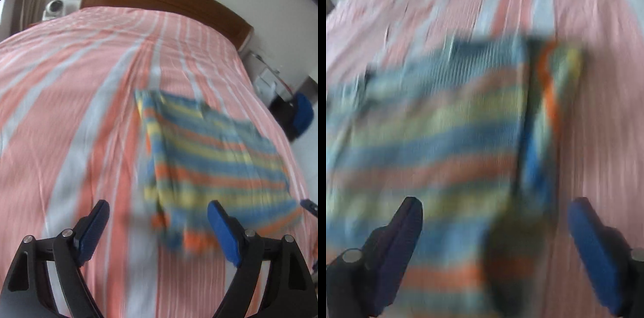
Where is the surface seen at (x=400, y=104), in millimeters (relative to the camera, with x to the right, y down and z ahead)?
(-94, -58, 281)

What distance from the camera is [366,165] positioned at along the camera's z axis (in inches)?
9.88

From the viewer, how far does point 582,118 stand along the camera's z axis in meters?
0.18

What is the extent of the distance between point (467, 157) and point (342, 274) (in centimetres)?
14.0

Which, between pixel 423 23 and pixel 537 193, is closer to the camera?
pixel 537 193

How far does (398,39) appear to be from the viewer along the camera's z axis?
1.302ft

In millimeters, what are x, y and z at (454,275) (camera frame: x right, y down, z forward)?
(-20, 73, 156)

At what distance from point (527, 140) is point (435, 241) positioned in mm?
93

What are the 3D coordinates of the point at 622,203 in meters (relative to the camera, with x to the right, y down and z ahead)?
(0.081, 0.028, 0.142)

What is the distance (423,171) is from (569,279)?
0.448 ft

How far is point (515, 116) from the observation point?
7.56 inches

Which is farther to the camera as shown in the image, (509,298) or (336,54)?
(336,54)

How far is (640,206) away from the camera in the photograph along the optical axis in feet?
0.45

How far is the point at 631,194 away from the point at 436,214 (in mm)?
129

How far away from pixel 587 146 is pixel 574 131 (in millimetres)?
16

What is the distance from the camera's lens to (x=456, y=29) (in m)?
0.33

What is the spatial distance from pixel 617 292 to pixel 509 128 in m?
0.14

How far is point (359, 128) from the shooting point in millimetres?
297

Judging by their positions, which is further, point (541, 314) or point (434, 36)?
point (434, 36)

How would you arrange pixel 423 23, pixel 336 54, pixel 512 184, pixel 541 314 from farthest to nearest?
pixel 336 54 > pixel 423 23 > pixel 512 184 > pixel 541 314

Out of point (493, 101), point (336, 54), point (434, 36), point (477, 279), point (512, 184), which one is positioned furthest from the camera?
point (336, 54)

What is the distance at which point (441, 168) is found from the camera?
20.4 cm

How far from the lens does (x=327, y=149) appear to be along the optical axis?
1.003ft
